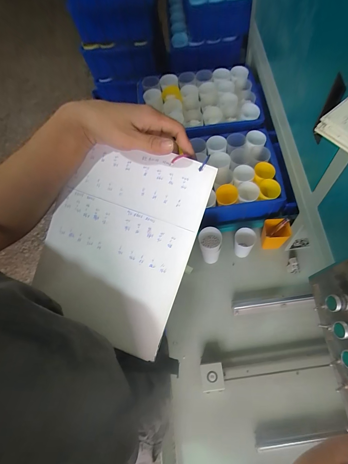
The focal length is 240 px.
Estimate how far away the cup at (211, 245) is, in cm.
72.7
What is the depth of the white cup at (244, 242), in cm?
77.1
